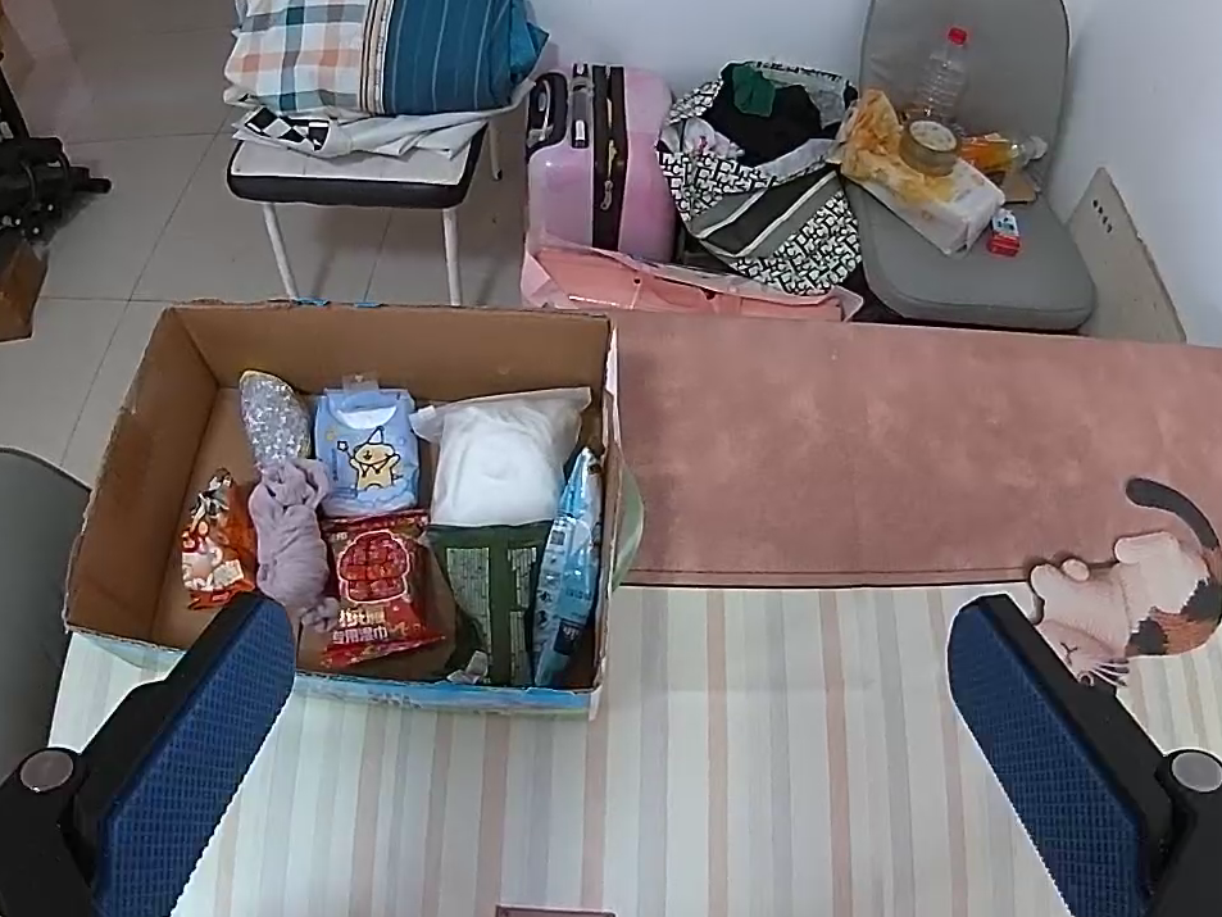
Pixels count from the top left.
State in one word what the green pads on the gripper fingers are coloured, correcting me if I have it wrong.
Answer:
Blue
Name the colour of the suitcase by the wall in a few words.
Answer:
Pink with black trim.
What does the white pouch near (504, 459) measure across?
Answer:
~93 mm
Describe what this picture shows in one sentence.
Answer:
Two gripper fingers reach over a striped surface beside an open cardboard box of packaged items, with chairs, a suitcase and bags in the background.
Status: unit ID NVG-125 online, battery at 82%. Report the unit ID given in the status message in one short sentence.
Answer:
The unit ID is NVG-125.
